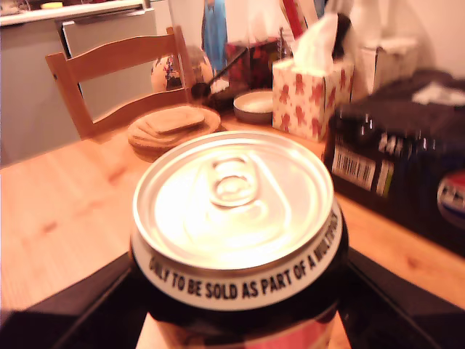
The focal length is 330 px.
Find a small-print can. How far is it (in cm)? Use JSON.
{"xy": [240, 240], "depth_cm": 7.4}
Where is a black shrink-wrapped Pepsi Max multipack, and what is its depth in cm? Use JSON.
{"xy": [394, 155], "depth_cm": 37.0}
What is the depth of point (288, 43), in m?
0.663
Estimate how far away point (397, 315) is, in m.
0.082
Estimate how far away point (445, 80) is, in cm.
47.5
